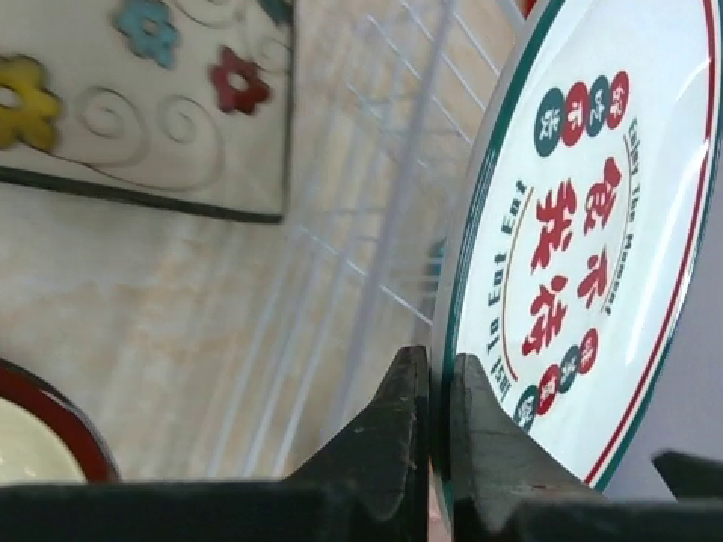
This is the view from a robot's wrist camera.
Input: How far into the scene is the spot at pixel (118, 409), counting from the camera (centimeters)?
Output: 34 centimeters
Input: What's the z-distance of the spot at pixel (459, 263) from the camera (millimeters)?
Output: 124 millimeters
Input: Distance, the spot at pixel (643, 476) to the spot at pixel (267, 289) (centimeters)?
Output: 68 centimeters
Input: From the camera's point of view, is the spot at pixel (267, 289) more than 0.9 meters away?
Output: no
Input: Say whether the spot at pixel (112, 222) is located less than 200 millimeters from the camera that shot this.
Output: no
